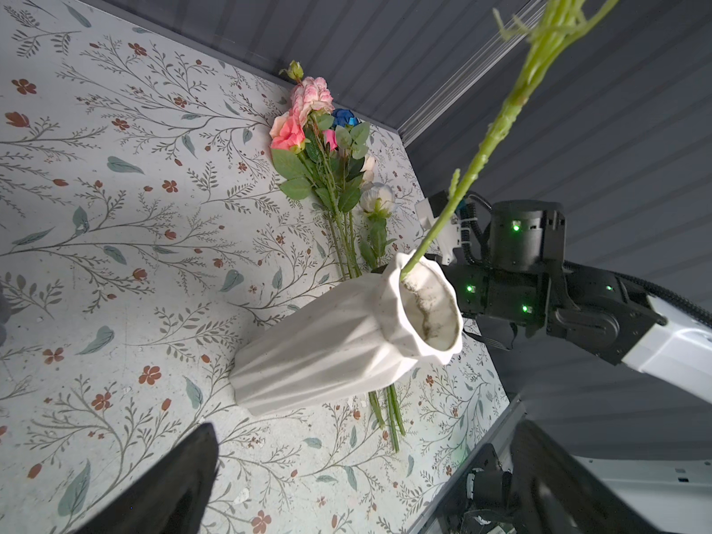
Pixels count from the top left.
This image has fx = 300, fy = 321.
### What's the distance to the point at (184,367) from the camera position, in cm? No need to be exact.
30 cm.

### Nearer to camera: the point at (303,199), or the point at (163,431)?
The point at (163,431).

### Please tell me the depth of the point at (430,32) as seen from the camera. In cm, please. No need to be exact.
62 cm.

### Looking at this photo, what's the depth of the point at (216,68), in cm? No need to be exact.
48 cm.

### Which is at a greater distance from the camera, the point at (111,54) or the point at (552,102)?
The point at (552,102).

